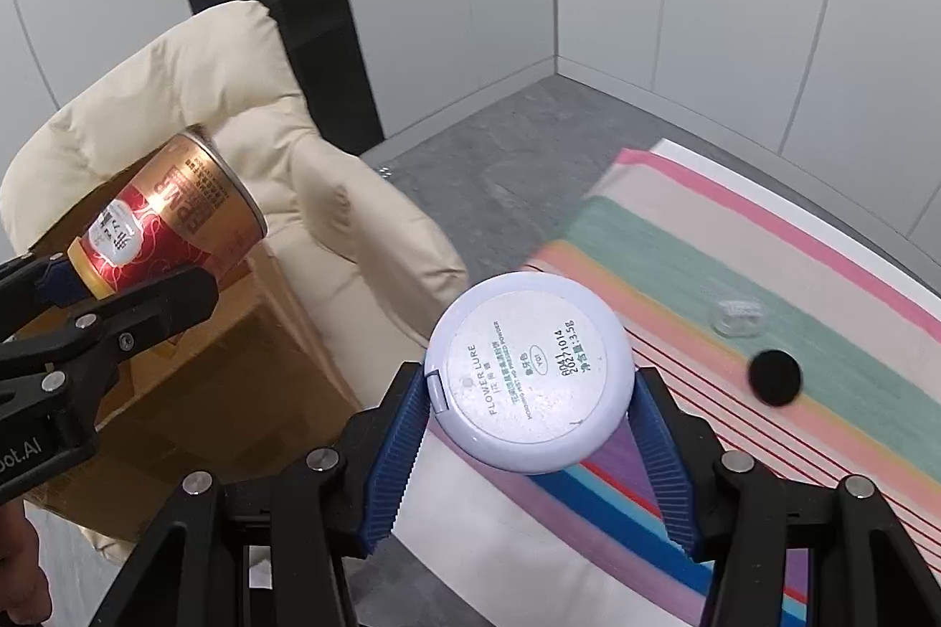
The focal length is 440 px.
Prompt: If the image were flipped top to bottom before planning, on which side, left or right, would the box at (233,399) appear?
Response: Left.

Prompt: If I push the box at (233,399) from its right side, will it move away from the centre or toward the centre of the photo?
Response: Away from the centre.

